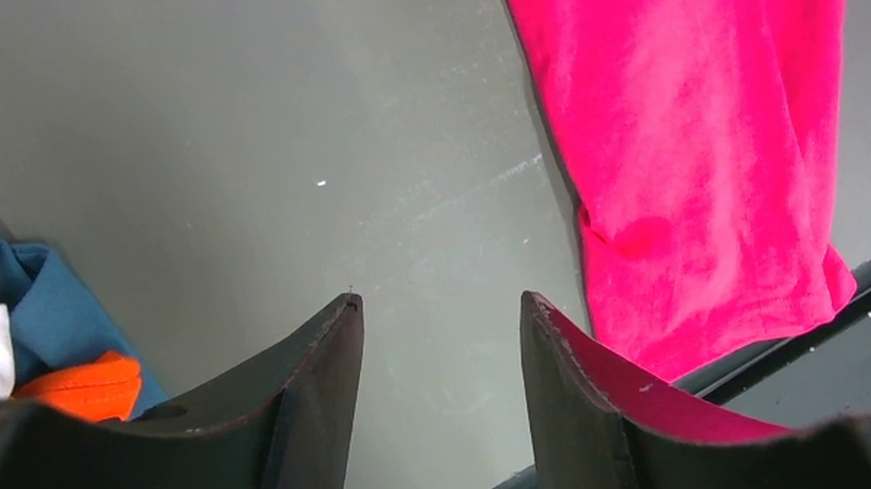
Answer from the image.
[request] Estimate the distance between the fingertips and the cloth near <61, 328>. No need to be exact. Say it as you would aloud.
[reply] eight inches
